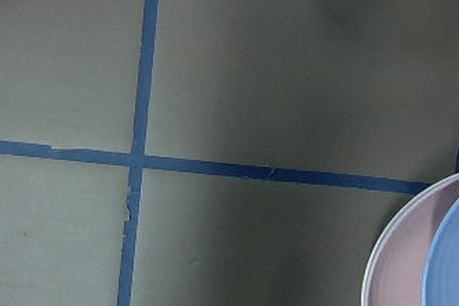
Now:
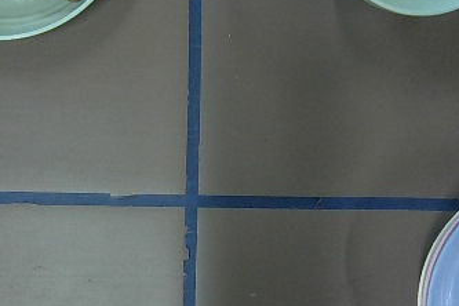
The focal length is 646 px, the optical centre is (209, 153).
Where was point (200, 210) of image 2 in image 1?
[145, 171]
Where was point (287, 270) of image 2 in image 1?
[231, 241]
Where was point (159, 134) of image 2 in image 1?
[106, 87]
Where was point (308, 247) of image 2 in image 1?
[255, 219]
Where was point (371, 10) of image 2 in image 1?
out of view
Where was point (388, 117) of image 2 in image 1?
[353, 89]
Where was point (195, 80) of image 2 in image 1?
[148, 32]
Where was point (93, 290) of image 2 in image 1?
[27, 244]
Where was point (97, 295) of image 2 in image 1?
[31, 250]
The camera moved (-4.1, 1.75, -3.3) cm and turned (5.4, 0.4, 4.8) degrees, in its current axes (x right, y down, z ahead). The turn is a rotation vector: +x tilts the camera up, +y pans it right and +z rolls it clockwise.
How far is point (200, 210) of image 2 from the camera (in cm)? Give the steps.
Same point in image 1: (145, 171)
Lens distortion: small
With the camera's turn undone = (145, 171) rotated by (-5.4, -0.4, -4.8) degrees = (144, 238)
Parallax in x = 144 - 200 = -56 px
Pixels from centre = 144 - 209 = -65 px
Depth = (focal length * move right - pixels from centre * move ahead) / parallax = (646 * (-4.1) - (-65) * (-3.3)) / (-56) = (-2648.6 - 214.5) / (-56) = -2863.1 / (-56) = 51.1 cm
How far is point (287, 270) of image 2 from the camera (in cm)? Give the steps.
Same point in image 1: (231, 241)
Lens distortion: small
With the camera's turn undone = (231, 241) rotated by (-5.4, -0.4, -4.8) degrees = (237, 302)
Parallax in x = 237 - 287 = -50 px
Pixels from centre = 237 - 209 = 28 px
Depth = (focal length * move right - pixels from centre * move ahead) / parallax = (646 * (-4.1) - 28 * (-3.3)) / (-50) = (-2648.6 - (-92.4)) / (-50) = -2556.2 / (-50) = 51.1 cm
